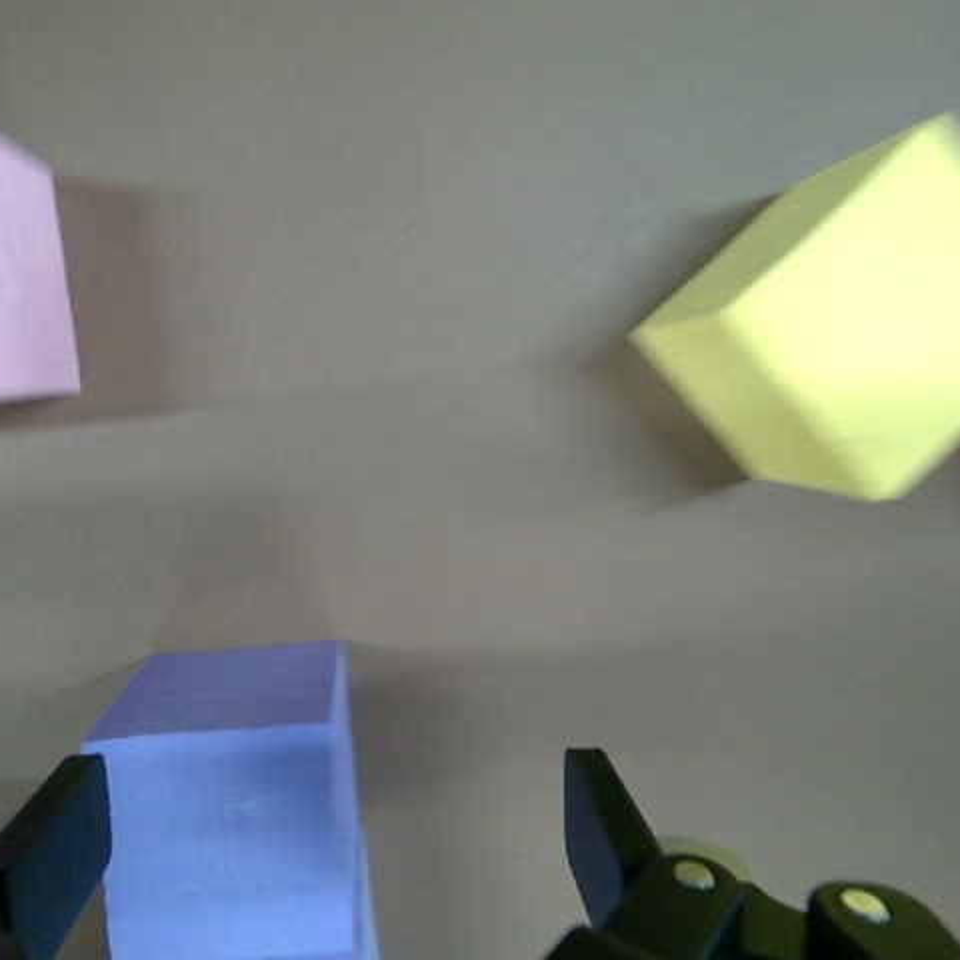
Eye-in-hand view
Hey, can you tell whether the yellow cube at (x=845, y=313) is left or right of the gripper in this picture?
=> Right
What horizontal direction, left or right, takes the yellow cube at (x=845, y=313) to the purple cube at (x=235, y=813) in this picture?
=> Left
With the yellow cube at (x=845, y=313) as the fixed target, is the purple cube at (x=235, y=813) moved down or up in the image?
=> Up
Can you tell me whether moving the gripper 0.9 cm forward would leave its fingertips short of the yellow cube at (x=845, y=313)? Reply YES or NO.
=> YES
